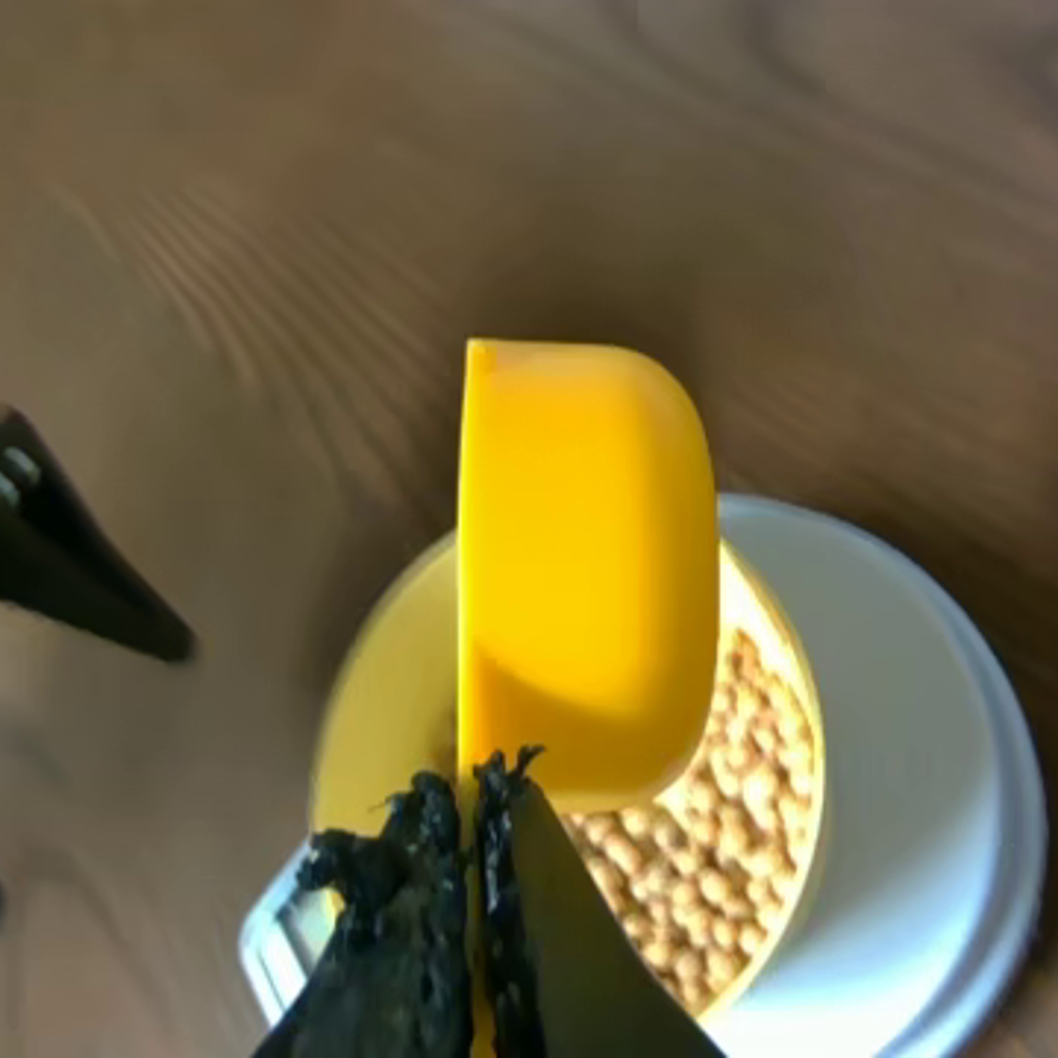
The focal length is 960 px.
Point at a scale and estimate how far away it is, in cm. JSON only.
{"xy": [891, 971], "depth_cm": 18.6}
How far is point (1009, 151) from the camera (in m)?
0.283
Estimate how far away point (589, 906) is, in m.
0.070
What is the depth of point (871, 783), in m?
0.199
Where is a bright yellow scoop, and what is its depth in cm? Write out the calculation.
Location: (589, 495)
Edges: (584, 809), (590, 348)
Size in pixels = √((590 − 584)² + (809 − 348)²) = 461 px
Physical size ≈ 6.1 cm
Distance = focal length × physical size ÷ size in pixels = 960 × 6.1 ÷ 461 = 12.7 cm
